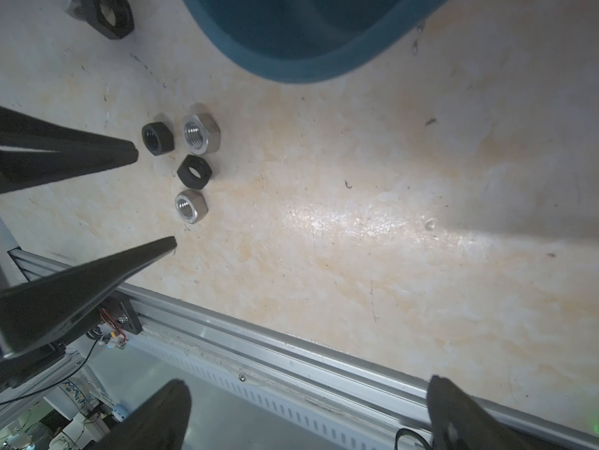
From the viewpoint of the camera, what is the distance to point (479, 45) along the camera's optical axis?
0.102 m

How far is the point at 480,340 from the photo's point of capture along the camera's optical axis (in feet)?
0.490

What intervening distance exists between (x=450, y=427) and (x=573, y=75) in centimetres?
12.5

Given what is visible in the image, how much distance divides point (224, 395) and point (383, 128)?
0.387 metres

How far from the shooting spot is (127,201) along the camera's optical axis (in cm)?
27.5

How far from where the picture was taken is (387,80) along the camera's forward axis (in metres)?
0.122

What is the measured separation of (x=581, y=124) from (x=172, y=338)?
16.98 inches

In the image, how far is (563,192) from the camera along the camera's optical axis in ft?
0.347

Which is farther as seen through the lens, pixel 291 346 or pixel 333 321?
pixel 291 346

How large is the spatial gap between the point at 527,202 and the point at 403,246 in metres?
0.060

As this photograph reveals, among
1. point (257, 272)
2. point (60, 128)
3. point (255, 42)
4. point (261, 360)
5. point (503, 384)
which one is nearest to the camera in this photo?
point (255, 42)

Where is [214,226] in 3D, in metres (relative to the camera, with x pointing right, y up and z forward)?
(-0.075, -0.002, 0.226)

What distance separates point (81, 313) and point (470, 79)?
0.200m

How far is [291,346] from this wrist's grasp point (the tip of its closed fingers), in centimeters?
16.0

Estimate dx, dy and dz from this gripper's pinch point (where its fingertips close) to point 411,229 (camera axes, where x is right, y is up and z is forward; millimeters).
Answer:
(61, 53, 51)

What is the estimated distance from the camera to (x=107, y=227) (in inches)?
12.65

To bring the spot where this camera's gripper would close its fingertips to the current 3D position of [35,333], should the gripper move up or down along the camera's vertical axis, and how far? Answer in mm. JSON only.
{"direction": "up", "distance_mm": 18}

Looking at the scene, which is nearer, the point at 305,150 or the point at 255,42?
the point at 255,42

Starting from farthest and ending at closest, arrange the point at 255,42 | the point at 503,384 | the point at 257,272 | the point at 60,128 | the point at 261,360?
the point at 261,360, the point at 257,272, the point at 503,384, the point at 60,128, the point at 255,42

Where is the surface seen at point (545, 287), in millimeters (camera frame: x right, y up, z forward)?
(126, -30, 122)

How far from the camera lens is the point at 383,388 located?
0.206 meters

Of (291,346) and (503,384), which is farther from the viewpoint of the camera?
(291,346)

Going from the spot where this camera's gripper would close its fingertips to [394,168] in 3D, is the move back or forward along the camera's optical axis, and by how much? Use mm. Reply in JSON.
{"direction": "forward", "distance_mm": 43}

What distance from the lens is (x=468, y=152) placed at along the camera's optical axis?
0.117m

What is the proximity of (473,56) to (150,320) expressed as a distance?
0.441 metres

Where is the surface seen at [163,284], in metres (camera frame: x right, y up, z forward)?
(-0.168, -0.069, 0.315)

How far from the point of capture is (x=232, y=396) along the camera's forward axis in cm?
34.4
